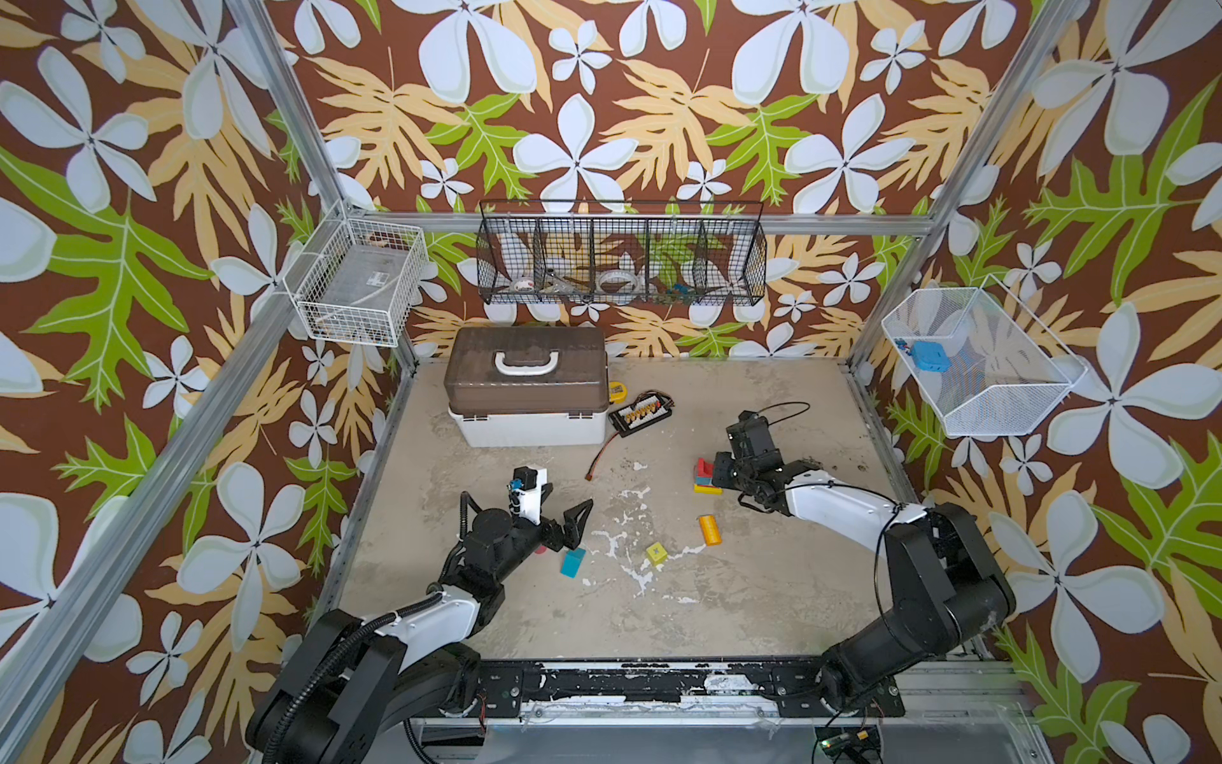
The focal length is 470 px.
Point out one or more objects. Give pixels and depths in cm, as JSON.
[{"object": "white wire basket", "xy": [358, 280], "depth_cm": 87.3}, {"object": "white mesh basket", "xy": [1005, 372], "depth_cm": 78.6}, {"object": "blue object in basket", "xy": [930, 356], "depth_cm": 87.6}, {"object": "black charging board", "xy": [650, 407], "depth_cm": 111.0}, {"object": "black base rail", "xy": [731, 686], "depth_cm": 76.4}, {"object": "brown lid white toolbox", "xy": [531, 388], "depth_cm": 89.1}]
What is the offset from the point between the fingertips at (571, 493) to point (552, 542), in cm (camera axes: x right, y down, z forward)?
-2.5, 6.6, -8.0
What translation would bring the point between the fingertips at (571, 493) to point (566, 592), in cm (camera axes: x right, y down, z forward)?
-1.0, 18.8, 2.3
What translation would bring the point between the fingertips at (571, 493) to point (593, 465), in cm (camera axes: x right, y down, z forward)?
3.4, -2.8, 18.5
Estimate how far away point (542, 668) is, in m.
0.79
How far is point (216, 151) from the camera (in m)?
0.65
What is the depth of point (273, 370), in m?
0.76
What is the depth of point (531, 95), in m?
0.79
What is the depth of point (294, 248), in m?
0.81
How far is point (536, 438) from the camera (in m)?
1.03
